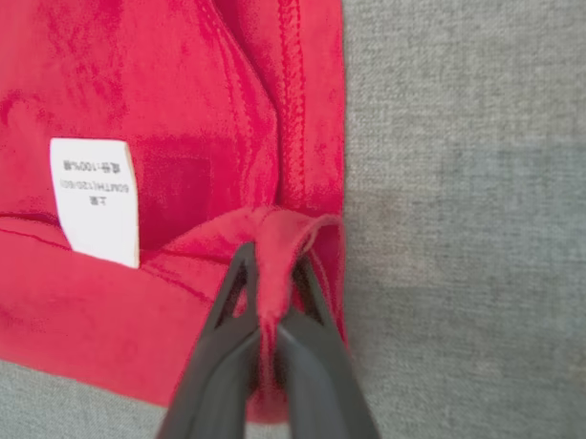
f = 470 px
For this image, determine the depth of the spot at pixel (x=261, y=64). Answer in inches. Around 5.3 inches.
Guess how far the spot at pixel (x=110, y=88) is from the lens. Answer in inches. 6.0 inches, roughly.
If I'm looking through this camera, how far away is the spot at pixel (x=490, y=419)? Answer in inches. Its depth is about 4.7 inches.
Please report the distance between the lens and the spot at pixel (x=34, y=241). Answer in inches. It's about 6.4 inches away.
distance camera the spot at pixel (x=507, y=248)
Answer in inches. I'd estimate 4.6 inches.
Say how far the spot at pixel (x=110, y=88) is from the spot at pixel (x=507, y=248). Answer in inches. Looks like 5.0 inches.
